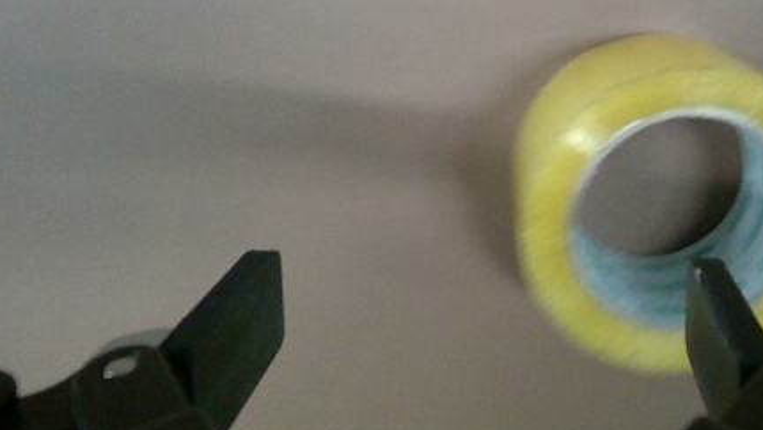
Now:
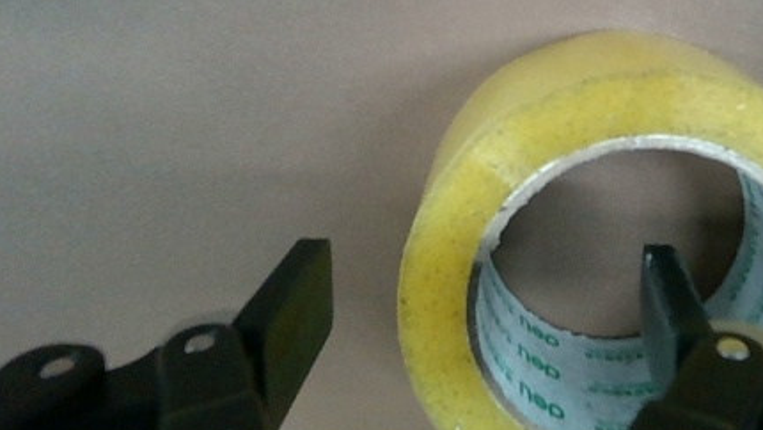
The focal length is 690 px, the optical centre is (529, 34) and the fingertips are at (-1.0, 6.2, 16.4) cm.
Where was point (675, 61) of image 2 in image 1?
[705, 60]
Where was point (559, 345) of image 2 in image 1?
[615, 257]
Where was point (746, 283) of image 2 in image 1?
[745, 214]
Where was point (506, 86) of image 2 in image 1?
[583, 78]
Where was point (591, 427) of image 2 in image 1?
[638, 306]
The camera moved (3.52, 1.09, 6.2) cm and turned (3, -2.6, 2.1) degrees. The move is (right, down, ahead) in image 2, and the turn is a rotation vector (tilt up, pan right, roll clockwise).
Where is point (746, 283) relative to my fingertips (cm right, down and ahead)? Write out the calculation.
In image 1: (745, 214)
Lens distortion: small
With the camera's turn undone = (745, 214) rotated by (-3, 2.6, -2.1) degrees = (791, 247)
Parallax in x = 791 - 746 = 45 px
Pixels from centre = 791 - 529 = 262 px
Depth = (focal length · move right - pixels from centre · move ahead) / parallax = (690 · 3.52 - 262 · 6.2) / 45 = (2428.8 - 1624.4) / 45 = 804.4 / 45 = 17.9 cm
Right of the camera = (x - centre x) · depth / focal length = (746 - 529) · 17.9 / 690 = 5.6 cm
Down from the camera = (y - centre y) · depth / focal length = (283 - 34) · 17.9 / 690 = 6.5 cm
Offset = (right, down, depth) - fingertips = (5.6, 6.5, 17.9) - (-1.0, 6.2, 16.4) = (6.6, 0.3, 1.5) cm
Between the fingers? no
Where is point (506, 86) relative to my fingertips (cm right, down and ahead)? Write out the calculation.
In image 1: (583, 78)
Lens distortion: small
With the camera's turn undone = (583, 78) rotated by (-3, 2.6, -2.1) degrees = (617, 112)
Parallax in x = 617 - 506 = 111 px
Pixels from centre = 617 - 529 = 88 px
Depth = (focal length · move right - pixels from centre · move ahead) / parallax = (690 · 3.52 - 88 · 6.2) / 111 = (2428.8 - 545.6) / 111 = 1883.2 / 111 = 17.0 cm
Right of the camera = (x - centre x) · depth / focal length = (506 - 529) · 17.0 / 690 = -0.6 cm
Down from the camera = (y - centre y) · depth / focal length = (86 - 34) · 17.0 / 690 = 1.3 cm
Offset = (right, down, depth) - fingertips = (-0.6, 1.3, 17.0) - (-1.0, 6.2, 16.4) = (0.4, -4.9, 0.6) cm
Between the fingers? no
